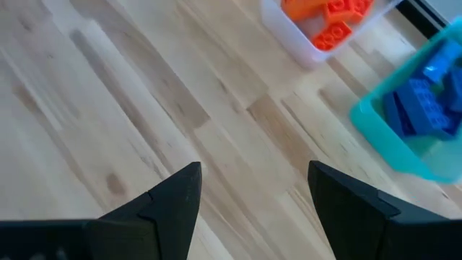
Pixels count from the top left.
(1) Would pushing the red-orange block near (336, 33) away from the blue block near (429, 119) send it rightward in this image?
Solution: No
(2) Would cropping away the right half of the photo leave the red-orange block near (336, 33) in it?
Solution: No
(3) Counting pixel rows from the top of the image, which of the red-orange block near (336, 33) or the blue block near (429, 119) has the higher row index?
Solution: The blue block
